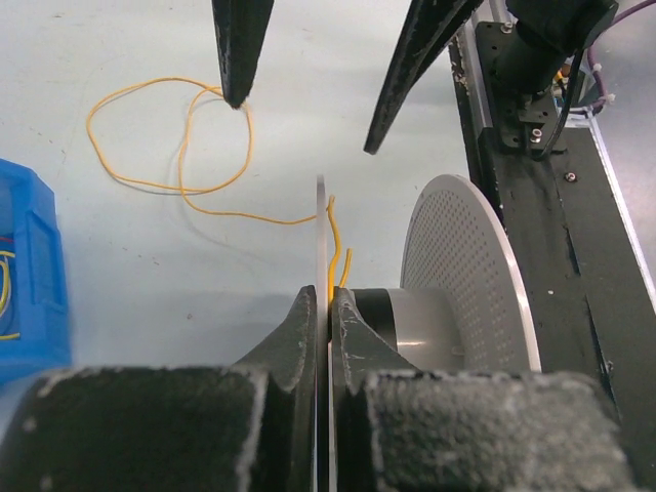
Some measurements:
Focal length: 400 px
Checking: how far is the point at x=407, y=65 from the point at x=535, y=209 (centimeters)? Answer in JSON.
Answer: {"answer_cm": 31.0}
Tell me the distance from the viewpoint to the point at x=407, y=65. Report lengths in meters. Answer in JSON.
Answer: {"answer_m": 0.126}
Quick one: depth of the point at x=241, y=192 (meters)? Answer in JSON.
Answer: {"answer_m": 0.373}
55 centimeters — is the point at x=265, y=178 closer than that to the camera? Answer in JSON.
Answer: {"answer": true}
